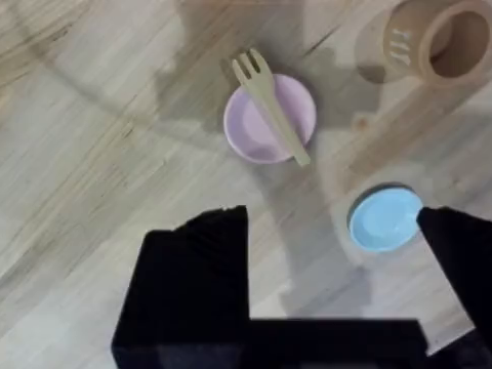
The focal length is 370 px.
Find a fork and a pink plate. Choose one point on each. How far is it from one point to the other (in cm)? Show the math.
Fork: at (272, 106), depth ≈ 30.7 cm
Pink plate: at (250, 127), depth ≈ 32.6 cm
Difference in the image plane ≈ 2.3 cm
Depth difference = 32.6 - 30.7 = 1.9 cm
Total distance = sqrt(difference in the image plane^2 + depth difference^2) = sqrt(2.3^2 + 1.9^2) = 3.0 cm
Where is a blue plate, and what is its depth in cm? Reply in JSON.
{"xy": [384, 219], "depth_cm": 39.4}
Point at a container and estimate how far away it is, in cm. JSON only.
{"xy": [442, 42], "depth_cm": 29.7}
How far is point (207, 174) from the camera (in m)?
0.347
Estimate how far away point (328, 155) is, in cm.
35.3
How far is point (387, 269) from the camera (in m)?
0.436
